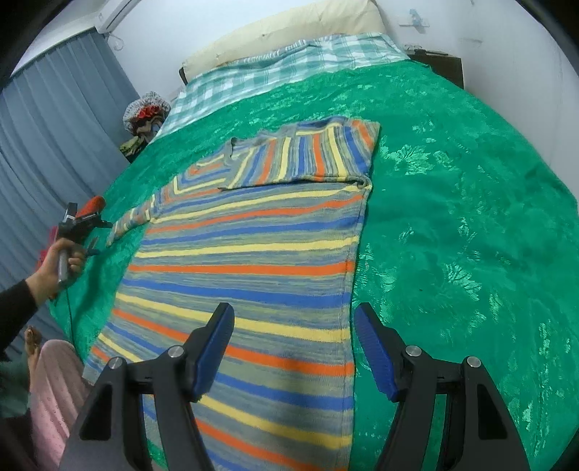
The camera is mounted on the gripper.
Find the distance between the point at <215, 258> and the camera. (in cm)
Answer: about 24.9 cm
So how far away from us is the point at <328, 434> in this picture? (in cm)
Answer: about 10.5 cm
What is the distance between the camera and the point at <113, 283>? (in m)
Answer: about 0.319 m
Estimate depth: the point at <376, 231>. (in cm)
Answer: about 19.3 cm
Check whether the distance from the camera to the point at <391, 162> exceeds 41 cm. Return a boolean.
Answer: false
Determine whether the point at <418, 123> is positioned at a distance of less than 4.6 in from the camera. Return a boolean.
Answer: false
